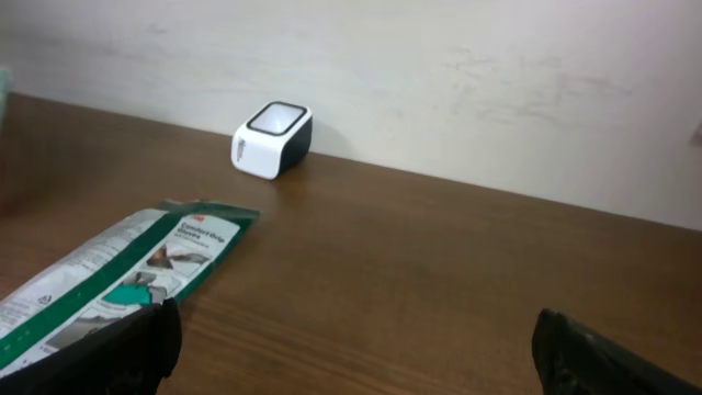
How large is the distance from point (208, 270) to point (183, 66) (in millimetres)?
476

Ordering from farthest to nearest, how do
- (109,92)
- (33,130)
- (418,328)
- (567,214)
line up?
(109,92), (33,130), (567,214), (418,328)

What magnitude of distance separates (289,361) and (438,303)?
15.7cm

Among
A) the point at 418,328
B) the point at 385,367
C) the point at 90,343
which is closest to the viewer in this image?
the point at 90,343

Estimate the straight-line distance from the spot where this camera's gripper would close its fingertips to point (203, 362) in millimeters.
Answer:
230

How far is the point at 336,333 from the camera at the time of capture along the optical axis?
310 millimetres

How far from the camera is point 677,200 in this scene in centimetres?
54.6

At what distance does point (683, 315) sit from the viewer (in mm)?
375

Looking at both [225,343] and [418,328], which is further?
[418,328]

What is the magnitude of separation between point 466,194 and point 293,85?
0.35m

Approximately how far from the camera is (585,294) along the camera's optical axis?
1.273 feet

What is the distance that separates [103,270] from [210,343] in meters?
0.13

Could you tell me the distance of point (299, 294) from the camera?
13.63 inches

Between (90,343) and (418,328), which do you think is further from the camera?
(418,328)

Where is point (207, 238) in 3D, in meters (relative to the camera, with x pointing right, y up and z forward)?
(-0.149, -0.045, 0.378)

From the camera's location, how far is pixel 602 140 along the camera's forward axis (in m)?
0.54

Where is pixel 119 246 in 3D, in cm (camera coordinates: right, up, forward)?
(-22.7, -5.0, 35.0)

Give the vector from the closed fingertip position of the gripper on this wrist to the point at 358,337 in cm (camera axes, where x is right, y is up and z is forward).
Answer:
(0.9, -8.8, 21.3)

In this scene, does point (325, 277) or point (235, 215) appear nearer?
point (325, 277)

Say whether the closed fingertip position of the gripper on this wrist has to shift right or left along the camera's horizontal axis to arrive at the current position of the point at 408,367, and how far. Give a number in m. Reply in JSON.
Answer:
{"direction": "right", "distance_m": 0.049}

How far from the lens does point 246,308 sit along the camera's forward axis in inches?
12.77

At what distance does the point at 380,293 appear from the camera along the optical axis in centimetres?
35.9

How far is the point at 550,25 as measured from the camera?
495mm

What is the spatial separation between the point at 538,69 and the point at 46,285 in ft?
2.08

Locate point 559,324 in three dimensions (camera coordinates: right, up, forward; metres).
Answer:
(0.049, -0.030, 0.082)

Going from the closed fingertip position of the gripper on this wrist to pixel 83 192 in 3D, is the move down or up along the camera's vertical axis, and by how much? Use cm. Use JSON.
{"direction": "up", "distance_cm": 4.0}

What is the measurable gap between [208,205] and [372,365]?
0.896 feet
